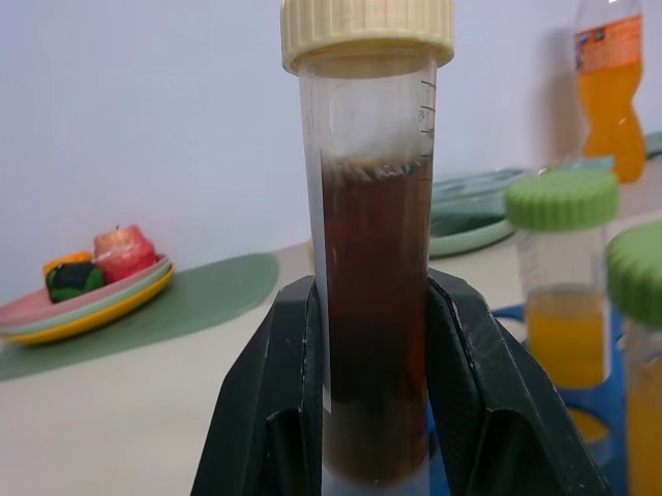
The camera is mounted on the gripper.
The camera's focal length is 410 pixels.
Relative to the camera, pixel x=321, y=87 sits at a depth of 0.072m.
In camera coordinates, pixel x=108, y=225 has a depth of 0.552m.
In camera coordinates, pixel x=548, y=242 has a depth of 0.125m.
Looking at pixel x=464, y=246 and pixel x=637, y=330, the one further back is pixel x=464, y=246.
